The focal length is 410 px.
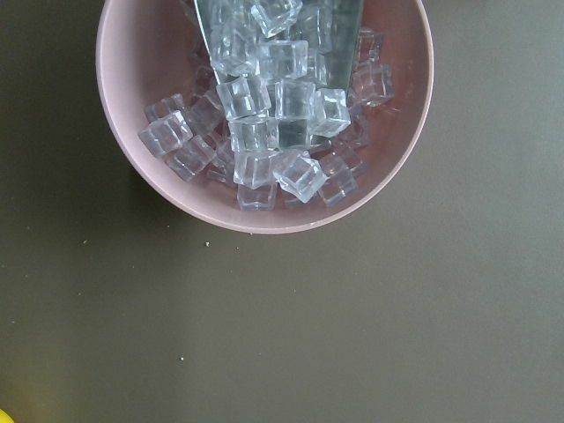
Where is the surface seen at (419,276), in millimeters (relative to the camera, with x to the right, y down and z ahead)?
(119, 57, 354)

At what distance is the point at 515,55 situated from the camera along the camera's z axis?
0.350m

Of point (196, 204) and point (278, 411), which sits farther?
point (278, 411)

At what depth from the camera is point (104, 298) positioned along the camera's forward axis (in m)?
0.335

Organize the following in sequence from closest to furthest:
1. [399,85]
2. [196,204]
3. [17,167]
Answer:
[196,204] < [399,85] < [17,167]

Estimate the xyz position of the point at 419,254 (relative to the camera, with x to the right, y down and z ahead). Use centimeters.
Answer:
(11.8, 3.8, 35.3)

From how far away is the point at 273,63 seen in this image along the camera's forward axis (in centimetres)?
24.4

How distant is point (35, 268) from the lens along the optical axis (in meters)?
0.330

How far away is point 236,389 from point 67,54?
308 mm

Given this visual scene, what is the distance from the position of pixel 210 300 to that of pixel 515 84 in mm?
321

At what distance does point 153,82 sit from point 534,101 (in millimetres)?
317

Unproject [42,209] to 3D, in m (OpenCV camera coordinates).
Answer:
(-0.194, -0.001, 0.328)

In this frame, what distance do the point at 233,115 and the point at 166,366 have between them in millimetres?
220

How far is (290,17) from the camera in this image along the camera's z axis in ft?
0.784

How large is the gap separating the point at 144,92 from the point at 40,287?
0.602 feet

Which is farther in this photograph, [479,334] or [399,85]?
[479,334]

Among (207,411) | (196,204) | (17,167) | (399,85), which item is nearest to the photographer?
(196,204)

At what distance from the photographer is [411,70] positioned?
0.874 ft

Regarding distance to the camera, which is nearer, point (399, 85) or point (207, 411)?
point (399, 85)

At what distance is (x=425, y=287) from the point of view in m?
0.355

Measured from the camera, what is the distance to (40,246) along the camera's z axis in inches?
12.95

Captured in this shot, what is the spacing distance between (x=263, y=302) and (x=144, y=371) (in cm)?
11.4

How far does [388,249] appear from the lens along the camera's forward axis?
0.350 meters
